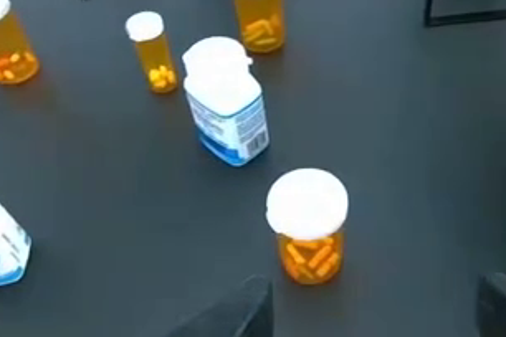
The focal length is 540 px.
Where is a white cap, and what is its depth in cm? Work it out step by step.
Pixel: (308, 202)
Opposite edges: (267, 204), (348, 204)
Apparent span = 348 - 267 = 81 px
Real span ~ 4.5 cm
Depth = focal length * real span / apparent span = 540 * 4.5 / 81 = 30.0 cm
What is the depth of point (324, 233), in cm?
28.8
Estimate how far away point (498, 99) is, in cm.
43.2
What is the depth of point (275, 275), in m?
0.35
